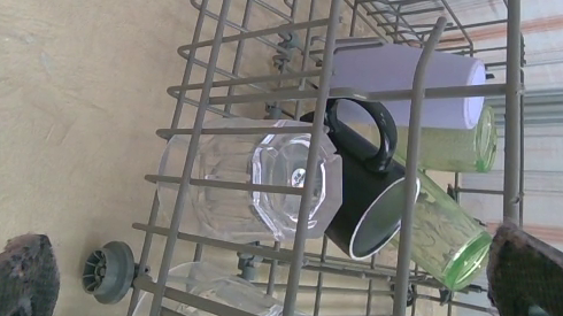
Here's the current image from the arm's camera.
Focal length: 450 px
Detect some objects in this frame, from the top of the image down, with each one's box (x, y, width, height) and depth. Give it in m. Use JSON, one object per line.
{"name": "black mug", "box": [324, 99, 82, 161], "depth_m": 0.323}
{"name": "clear glass cup", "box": [398, 106, 100, 66], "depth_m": 0.451}
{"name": "clear glass cup", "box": [157, 118, 185, 124], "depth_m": 0.232}
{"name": "clear glass cup", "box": [411, 172, 81, 119], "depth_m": 0.392}

